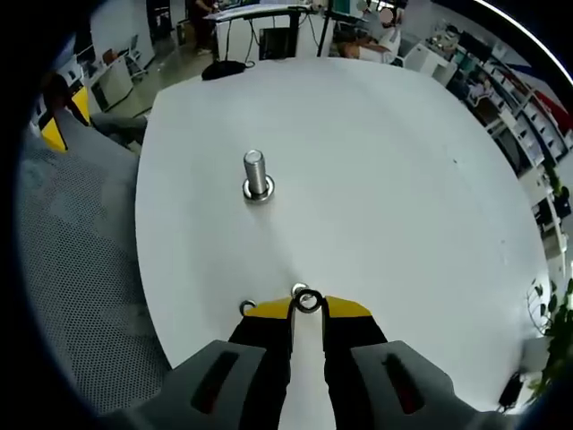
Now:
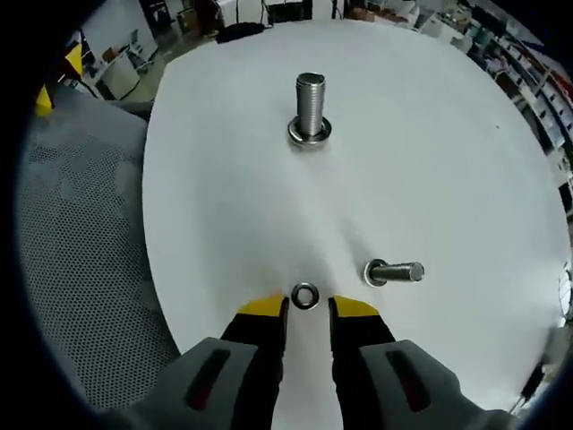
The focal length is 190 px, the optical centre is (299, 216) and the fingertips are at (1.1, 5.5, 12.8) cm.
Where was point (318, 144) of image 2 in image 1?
[264, 199]
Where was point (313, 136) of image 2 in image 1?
[260, 194]
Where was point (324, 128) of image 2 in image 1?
[269, 186]
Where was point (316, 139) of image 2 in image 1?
[262, 196]
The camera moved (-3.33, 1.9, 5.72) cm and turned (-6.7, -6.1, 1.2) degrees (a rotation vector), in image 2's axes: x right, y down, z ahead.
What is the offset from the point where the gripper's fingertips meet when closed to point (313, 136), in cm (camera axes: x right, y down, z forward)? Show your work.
Match in image 1: (260, 194)
Lens distortion: too large to triangulate
Depth by eye ≈ 14.6 cm
Right of the camera ≈ 1.2 cm
Down from the camera ≈ -6.5 cm
Offset = (right, down, depth) - fingertips = (1.2, -6.5, 14.6) - (1.1, 5.5, 12.8) = (0.1, -12.0, 1.8) cm
Is that point where the fingertips would close? no
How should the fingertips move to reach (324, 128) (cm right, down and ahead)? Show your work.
Match in image 1: (269, 186)
Lens distortion: too large to triangulate
Depth by eye ≈ 14.8 cm
Right of the camera ≈ 2.1 cm
Down from the camera ≈ -7.4 cm
Offset = (right, down, depth) - fingertips = (2.1, -7.4, 14.8) - (1.1, 5.5, 12.8) = (1.0, -12.9, 2.0) cm
Is that point where the fingertips would close? no
